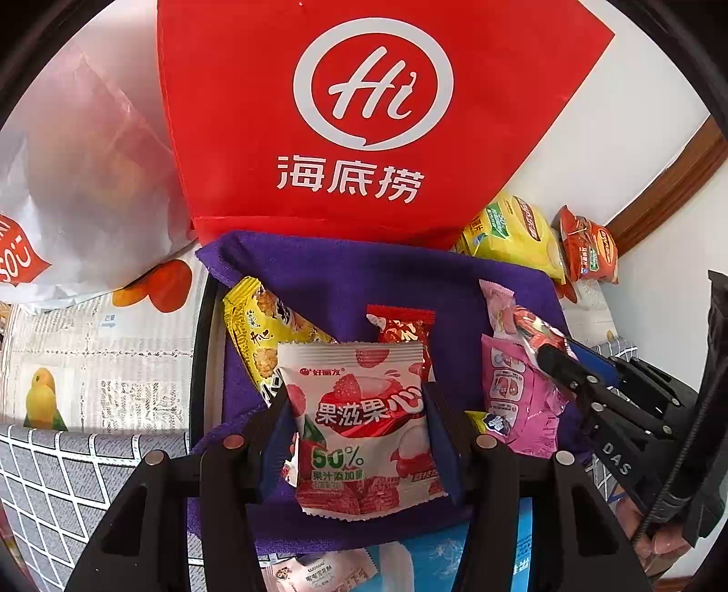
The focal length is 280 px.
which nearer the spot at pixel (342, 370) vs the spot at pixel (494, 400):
The spot at pixel (342, 370)
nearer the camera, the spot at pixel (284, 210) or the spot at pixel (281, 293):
The spot at pixel (284, 210)
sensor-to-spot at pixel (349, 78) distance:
10.2 centimeters
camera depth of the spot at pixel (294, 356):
11.3 centimeters
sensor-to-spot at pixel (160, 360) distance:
16.9 centimeters
